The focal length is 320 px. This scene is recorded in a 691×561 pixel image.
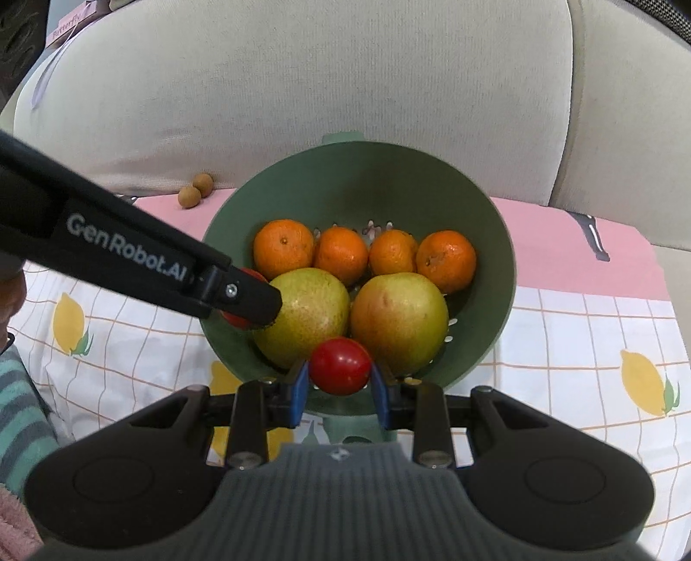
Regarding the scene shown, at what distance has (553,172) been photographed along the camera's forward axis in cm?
25.8

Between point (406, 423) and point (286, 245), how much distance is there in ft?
0.505

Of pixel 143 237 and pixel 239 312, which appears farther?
pixel 239 312

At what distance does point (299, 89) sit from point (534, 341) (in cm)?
28.9

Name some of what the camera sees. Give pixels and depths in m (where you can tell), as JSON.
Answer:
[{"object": "green colander", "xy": [367, 186], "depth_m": 0.239}, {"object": "striped sleeve", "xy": [17, 410]}]

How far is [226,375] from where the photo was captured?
8.05 inches

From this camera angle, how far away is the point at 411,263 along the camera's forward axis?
0.215m

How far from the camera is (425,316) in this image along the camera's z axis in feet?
0.574

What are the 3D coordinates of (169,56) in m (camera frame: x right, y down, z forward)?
(-0.196, -0.259, 0.240)

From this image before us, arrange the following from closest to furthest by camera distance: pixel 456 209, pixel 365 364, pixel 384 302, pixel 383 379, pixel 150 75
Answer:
pixel 383 379 → pixel 365 364 → pixel 384 302 → pixel 456 209 → pixel 150 75

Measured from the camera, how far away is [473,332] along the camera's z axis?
0.170 metres

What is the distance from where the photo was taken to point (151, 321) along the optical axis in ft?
0.765

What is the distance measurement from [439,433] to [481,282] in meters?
0.140

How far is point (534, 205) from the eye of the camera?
0.278 meters

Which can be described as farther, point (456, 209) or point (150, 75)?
point (150, 75)

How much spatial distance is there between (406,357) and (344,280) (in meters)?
0.074

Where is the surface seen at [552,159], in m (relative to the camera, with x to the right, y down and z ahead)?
(0.198, -0.132, 0.250)

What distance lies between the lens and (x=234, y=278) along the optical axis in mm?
110
